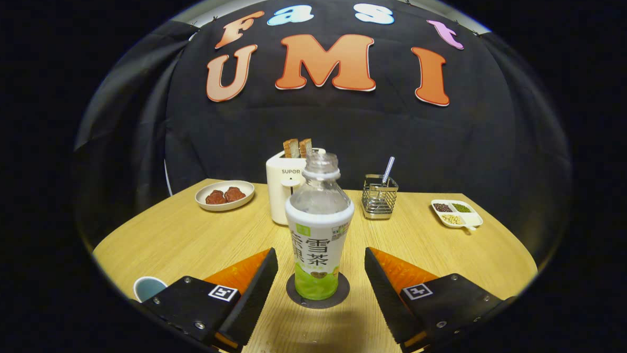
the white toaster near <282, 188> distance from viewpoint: 0.356 metres.
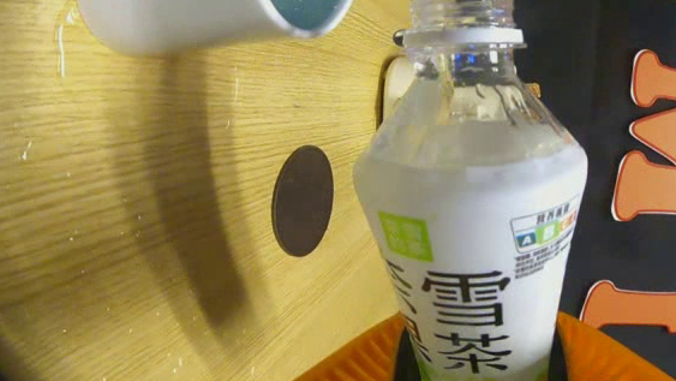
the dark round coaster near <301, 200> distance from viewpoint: 0.374 metres.
